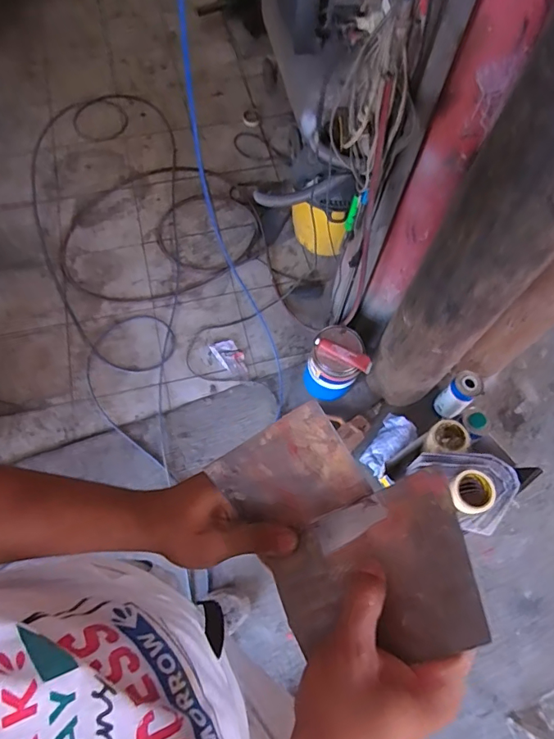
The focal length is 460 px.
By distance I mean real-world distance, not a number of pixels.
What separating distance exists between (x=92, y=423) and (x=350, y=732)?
1.490 metres

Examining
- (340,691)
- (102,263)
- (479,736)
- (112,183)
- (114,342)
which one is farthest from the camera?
(112,183)

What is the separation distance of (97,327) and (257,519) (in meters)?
1.523

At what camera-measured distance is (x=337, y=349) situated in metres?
1.422

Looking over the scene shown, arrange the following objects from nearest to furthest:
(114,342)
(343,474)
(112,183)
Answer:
(343,474) → (114,342) → (112,183)

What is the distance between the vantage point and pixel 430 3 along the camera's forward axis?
0.727 meters

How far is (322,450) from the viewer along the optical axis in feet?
0.970

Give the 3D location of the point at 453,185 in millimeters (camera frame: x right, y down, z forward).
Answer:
(379, -395, 987)

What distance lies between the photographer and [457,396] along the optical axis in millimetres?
1449

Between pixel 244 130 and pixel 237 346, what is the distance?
125.5 cm

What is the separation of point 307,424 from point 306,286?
155.2cm

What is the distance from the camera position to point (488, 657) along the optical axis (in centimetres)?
127.6

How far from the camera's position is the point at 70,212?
1963mm

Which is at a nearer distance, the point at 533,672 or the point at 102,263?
the point at 533,672

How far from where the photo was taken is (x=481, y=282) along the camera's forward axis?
0.911 meters

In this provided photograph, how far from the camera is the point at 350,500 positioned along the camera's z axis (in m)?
0.316

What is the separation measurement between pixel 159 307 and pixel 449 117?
1194mm

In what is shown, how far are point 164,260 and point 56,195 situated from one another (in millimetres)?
651

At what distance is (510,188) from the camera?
73.4 cm

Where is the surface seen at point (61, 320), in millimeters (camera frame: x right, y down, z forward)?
(-808, -183, 1729)

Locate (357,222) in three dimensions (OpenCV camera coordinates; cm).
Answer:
(21.0, -38.3, 119.8)

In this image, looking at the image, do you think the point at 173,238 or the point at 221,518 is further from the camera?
the point at 173,238

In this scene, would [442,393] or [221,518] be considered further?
[442,393]
